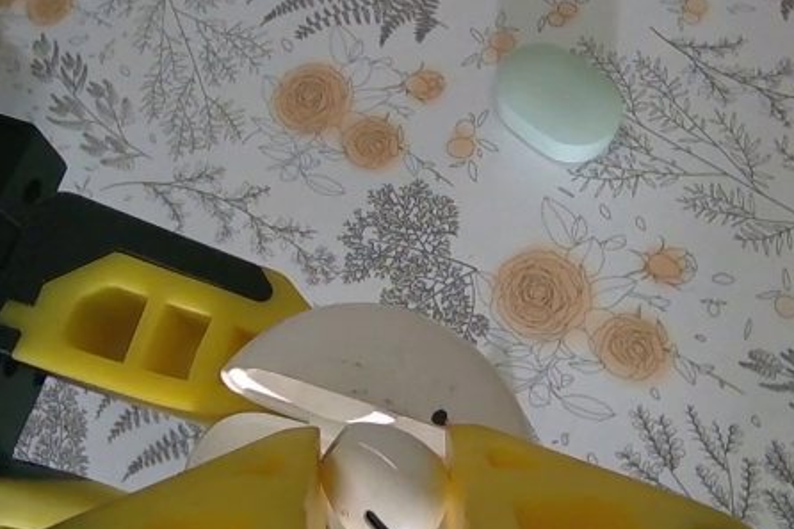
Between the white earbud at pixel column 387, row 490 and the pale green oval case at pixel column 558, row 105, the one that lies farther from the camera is the pale green oval case.
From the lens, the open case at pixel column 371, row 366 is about 9 cm away.
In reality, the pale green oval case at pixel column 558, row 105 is 6 cm wide.
